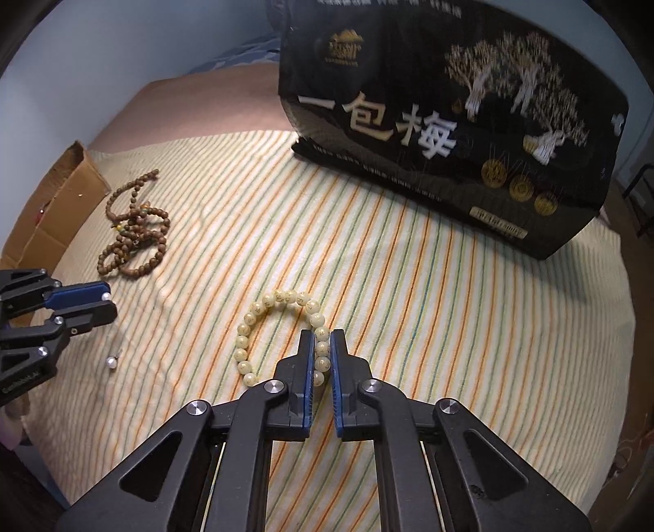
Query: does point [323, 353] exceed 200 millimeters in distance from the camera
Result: No.
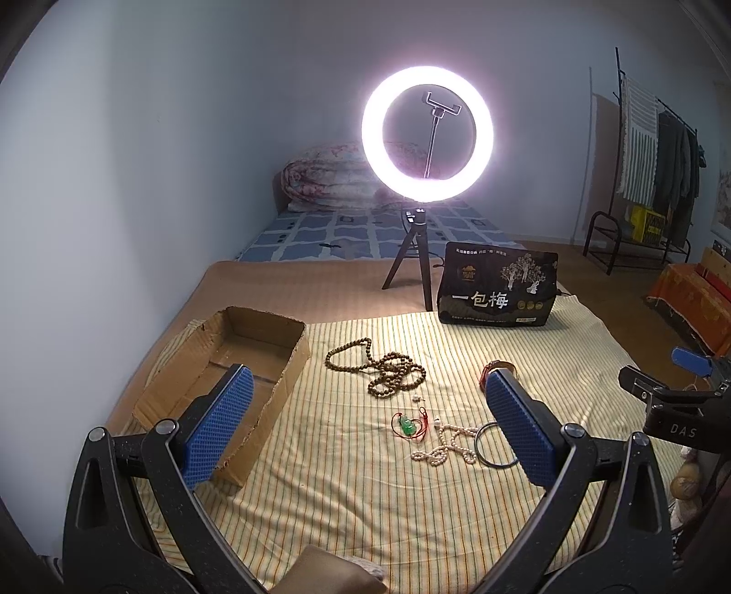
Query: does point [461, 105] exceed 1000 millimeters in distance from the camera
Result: No.
